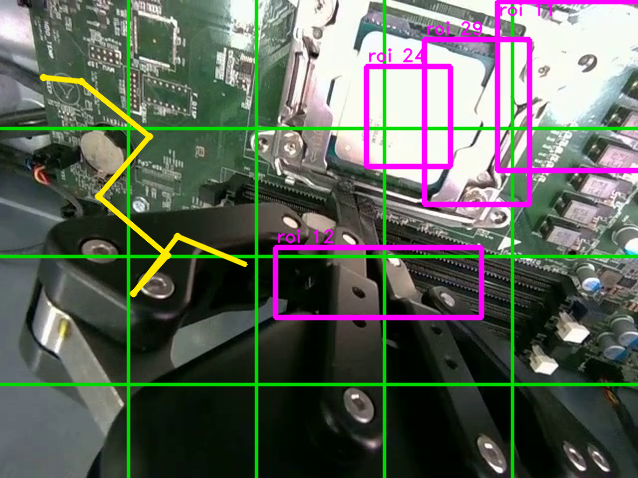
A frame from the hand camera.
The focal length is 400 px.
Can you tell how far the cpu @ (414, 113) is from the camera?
~5.0 in
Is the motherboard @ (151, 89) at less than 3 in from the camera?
No
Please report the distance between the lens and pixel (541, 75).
~4.6 in
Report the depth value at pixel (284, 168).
~6.0 in
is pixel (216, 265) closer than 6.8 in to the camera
Yes
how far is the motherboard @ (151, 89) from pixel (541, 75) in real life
~5.4 in
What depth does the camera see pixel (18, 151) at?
~7.9 in
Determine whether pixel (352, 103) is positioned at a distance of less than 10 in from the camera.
Yes
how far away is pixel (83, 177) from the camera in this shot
~7.2 in
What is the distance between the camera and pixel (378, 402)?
~2.6 in
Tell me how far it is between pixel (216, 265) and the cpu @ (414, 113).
~3.2 in
